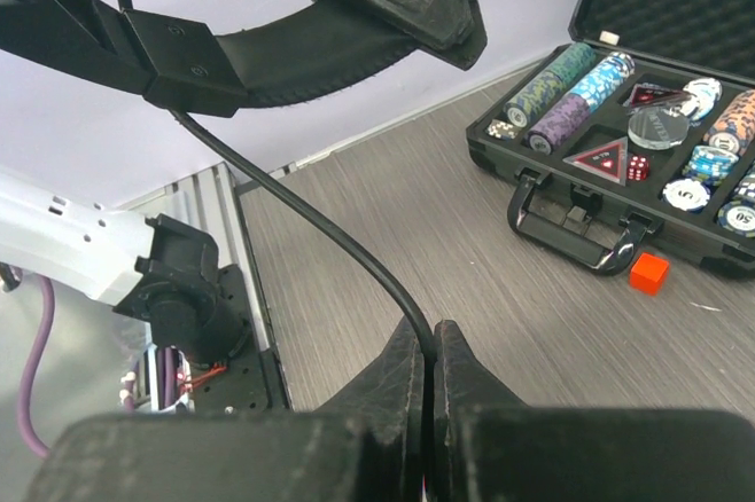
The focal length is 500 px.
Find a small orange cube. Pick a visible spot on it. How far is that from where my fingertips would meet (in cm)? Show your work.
Where the fingertips would meet: at (430, 330), depth ≈ 14.9 cm
Small orange cube: at (651, 269), depth ≈ 44.4 cm
Forward = object depth − fingertip depth = 44.4 − 14.9 = 29.5 cm
Right of the fingertips ≈ 19.2 cm
Down from the fingertips ≈ -1.8 cm
Distance = √(forward² + right² + down²) = √(29.5² + 19.2² + (-1.8)²) = 35.2 cm
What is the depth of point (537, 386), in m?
0.43
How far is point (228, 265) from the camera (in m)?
0.58
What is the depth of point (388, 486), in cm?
5.0
